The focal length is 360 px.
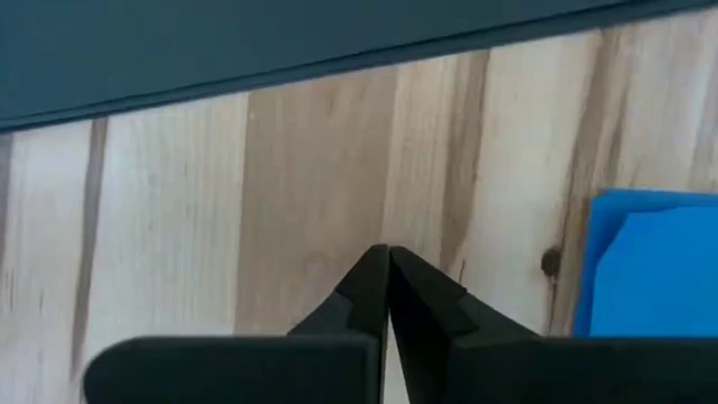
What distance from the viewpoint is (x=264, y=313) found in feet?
0.368

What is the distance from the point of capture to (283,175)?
0.353 ft

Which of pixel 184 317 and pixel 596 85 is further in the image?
pixel 184 317

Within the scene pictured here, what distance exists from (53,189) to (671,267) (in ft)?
0.604

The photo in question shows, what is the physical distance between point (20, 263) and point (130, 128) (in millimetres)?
61

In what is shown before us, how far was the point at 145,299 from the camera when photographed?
0.117 metres

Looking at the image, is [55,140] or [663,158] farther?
[55,140]

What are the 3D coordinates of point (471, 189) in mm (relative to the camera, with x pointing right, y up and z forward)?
(31, 4, 101)

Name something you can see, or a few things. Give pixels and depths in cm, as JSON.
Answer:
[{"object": "blue sheet", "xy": [650, 258], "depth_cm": 9.5}]

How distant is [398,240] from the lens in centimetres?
10.5

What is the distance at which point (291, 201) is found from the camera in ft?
0.354

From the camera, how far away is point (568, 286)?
3.85 inches

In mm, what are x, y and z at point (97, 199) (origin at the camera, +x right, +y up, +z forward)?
(-84, 1, 116)

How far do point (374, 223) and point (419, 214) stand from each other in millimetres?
13

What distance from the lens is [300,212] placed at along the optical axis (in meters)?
0.108

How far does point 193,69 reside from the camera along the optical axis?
0.109 m

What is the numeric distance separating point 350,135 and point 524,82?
0.049 m

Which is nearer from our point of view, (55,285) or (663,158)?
(663,158)
